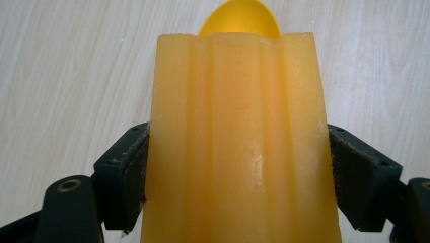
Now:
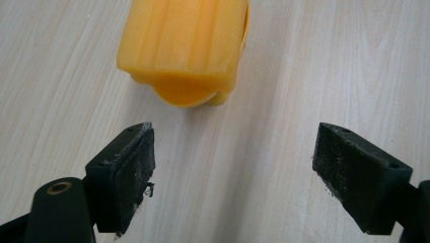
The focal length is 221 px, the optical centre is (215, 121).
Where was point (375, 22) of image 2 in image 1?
[399, 47]
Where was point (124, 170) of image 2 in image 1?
on the gripper
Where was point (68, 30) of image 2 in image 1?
[103, 55]
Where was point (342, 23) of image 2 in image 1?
[366, 48]
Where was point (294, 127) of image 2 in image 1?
hidden
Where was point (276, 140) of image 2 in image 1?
hidden
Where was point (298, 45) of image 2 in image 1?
[323, 70]
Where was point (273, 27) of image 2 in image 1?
hidden
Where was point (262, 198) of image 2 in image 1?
hidden
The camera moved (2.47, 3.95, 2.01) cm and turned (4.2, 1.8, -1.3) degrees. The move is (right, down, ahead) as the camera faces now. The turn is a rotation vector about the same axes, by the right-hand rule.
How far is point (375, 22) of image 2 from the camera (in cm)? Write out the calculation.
In image 1: (399, 47)
Lens distortion: small
With the camera's turn undone = (399, 47) rotated by (-4.2, -1.8, 1.3) degrees = (385, 70)
Disparity in y = 70 − 22 = 48 px
Pixels from centre = 70 − 121 = -51 px
Depth = (focal length × move down − pixels from centre × move ahead) / disparity = (221 × 3.95 − (-51) × 2.01) / 48 = (872.95 − (-102.51)) / 48 = 975.46 / 48 = 20.3 cm
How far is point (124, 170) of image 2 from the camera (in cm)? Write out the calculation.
In image 1: it moves with the camera, so can't triangulate
Estimated depth ≈ 6.8 cm
